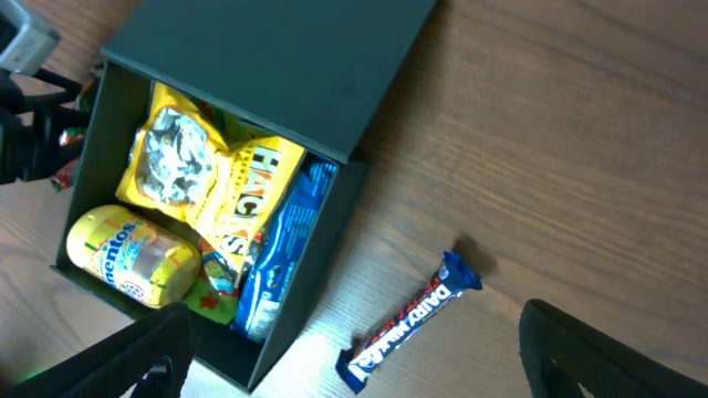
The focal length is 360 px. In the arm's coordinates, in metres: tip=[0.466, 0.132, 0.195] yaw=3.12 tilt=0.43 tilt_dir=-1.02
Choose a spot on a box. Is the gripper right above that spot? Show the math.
Box: at (291, 62)
Going straight down, the gripper lands at: (412, 223)
Error right in the image ≈ -0.078 m
Error up in the image ≈ 0.115 m
Image right, in the arm's axes = (cos(yaw), sin(yaw)) = (cos(3.12), sin(3.12)) = (-1.000, 0.022)
Image up, in the arm's axes = (-sin(yaw), cos(yaw)) = (-0.022, -1.000)
Move = error right × image right + error up × image up = -0.078 × (-1.000, 0.022) + 0.115 × (-0.022, -1.000) = (0.075, -0.117) m
Target = tip + move = (0.466, 0.132) + (0.075, -0.117) = (0.541, 0.015) m
Distance to move = √(0.075² + (-0.117)²) = 0.139 m
Lined up (within 0.02 m)? 0.139 ≥ 0.02, so no
